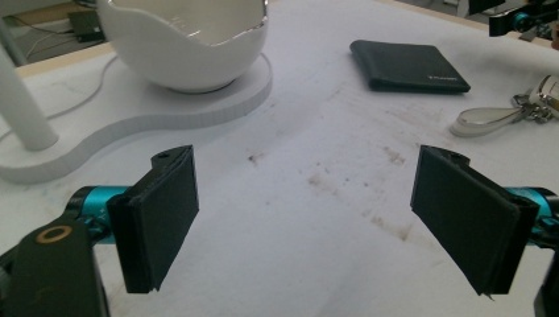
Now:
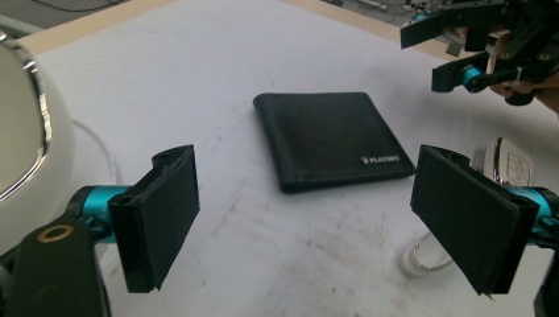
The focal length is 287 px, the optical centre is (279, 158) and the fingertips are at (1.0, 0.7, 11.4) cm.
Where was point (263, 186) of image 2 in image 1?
[356, 86]
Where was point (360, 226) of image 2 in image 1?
[423, 111]
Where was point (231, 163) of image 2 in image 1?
[335, 74]
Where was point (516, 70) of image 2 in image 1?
[556, 11]
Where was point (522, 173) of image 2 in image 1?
out of view
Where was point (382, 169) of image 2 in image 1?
[443, 83]
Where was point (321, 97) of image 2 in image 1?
[400, 45]
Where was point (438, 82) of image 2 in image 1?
[494, 28]
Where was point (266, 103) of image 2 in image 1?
[360, 44]
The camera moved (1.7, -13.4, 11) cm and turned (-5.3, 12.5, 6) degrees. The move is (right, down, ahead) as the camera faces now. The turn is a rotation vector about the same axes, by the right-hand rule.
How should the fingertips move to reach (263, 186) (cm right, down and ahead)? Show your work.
Match in image 1: (356, 86)
Lens distortion: small
With the camera's turn undone = (356, 86) rotated by (5.3, -12.5, -6) degrees = (284, 55)
Parallax in y = 55 - 186 = -131 px
Pixels from centre = 55 - 158 = -103 px
Depth = (focal length · move down - pixels from centre · move ahead) / parallax = (287 · (-13.4) - (-103) · 11) / (-131) = (-3845.8 - (-1133)) / (-131) = -2712.8 / (-131) = 20.7 cm
Right of the camera = (x - centre x) · depth / focal length = (263 - 279) · 20.7 / 287 = -1.2 cm
Down from the camera = (y - centre y) · depth / focal length = (186 - 158) · 20.7 / 287 = 2.0 cm
From the fingertips = (right, down, depth) - fingertips = (-1.2, 2.0, 20.7) - (1.0, 0.7, 11.4) = (-2.2, 1.3, 9.3) cm
Is that point where the fingertips would close? no
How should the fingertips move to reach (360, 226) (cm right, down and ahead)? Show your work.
Match in image 1: (423, 111)
Lens distortion: small
With the camera's turn undone = (423, 111) rotated by (5.3, -12.5, -6) degrees = (347, 77)
Parallax in y = 77 - 226 = -149 px
Pixels from centre = 77 - 158 = -81 px
Depth = (focal length · move down - pixels from centre · move ahead) / parallax = (287 · (-13.4) - (-81) · 11) / (-149) = (-3845.8 - (-891)) / (-149) = -2954.8 / (-149) = 19.8 cm
Right of the camera = (x - centre x) · depth / focal length = (360 - 279) · 19.8 / 287 = 5.6 cm
Down from the camera = (y - centre y) · depth / focal length = (226 - 158) · 19.8 / 287 = 4.7 cm
From the fingertips = (right, down, depth) - fingertips = (5.6, 4.7, 19.8) - (1.0, 0.7, 11.4) = (4.6, 4.0, 8.4) cm
Is that point where the fingertips would close? no
